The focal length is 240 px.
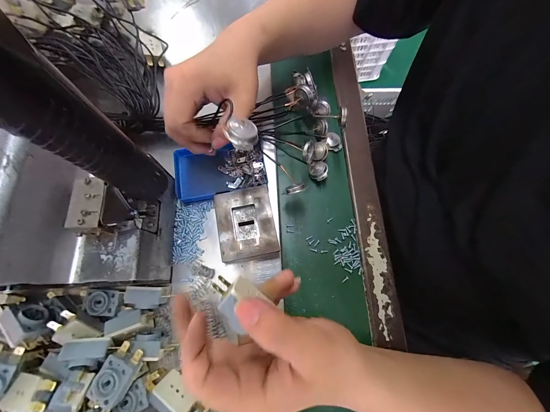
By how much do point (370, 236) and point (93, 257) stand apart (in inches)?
11.89

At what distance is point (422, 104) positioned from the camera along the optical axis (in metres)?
0.291

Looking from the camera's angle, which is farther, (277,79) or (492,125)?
(277,79)

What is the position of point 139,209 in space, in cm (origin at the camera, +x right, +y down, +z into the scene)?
(-13.0, 0.3, 22.9)

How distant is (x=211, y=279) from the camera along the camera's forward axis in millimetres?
273

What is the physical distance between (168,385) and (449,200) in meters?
0.343

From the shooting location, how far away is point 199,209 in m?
0.301

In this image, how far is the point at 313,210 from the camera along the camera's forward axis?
0.328 m

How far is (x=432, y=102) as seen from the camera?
278mm

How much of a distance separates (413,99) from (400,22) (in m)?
0.096

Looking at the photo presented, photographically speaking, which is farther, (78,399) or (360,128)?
(360,128)

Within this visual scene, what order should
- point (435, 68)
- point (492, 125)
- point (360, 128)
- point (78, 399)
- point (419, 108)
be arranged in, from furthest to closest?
point (360, 128) → point (419, 108) → point (435, 68) → point (492, 125) → point (78, 399)

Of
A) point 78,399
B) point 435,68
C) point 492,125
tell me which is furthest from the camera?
point 435,68

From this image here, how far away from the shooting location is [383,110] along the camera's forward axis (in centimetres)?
107.6

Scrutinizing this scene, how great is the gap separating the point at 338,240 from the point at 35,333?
331 millimetres

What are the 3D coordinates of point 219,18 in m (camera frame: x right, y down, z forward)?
(-0.110, -0.373, 0.476)

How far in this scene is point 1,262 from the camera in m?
0.155

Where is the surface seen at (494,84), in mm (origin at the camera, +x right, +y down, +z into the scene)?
(201, -111, 219)

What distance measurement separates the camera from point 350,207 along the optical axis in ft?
1.074

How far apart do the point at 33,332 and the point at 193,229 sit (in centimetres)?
17.0

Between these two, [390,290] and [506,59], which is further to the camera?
[390,290]

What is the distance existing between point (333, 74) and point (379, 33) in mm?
94

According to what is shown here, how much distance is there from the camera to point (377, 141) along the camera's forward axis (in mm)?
887
